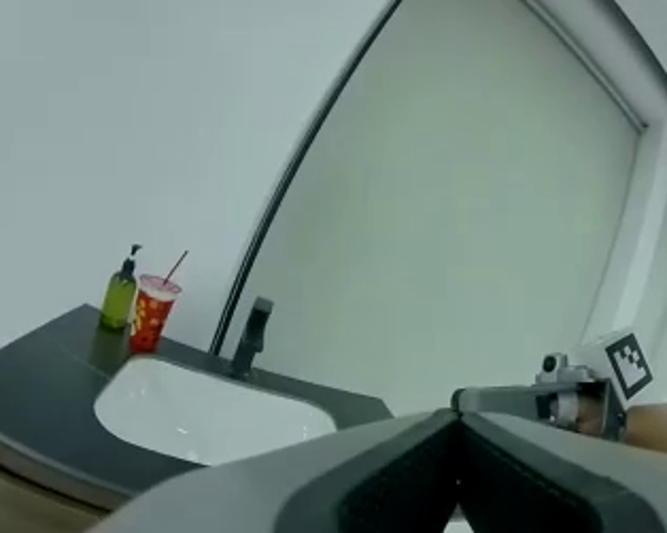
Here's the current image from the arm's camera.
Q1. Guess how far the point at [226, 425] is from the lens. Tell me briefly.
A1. Close to 0.614 m.

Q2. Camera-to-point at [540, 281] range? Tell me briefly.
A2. About 1.125 m from the camera.

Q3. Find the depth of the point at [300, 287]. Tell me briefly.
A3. Roughly 1.026 m from the viewpoint.

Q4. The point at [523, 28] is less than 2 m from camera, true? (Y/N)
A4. Y.

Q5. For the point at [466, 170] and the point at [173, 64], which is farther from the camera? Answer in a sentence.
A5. The point at [466, 170] is the more distant one.

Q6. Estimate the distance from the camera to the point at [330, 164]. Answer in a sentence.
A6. Its depth is about 0.996 m.

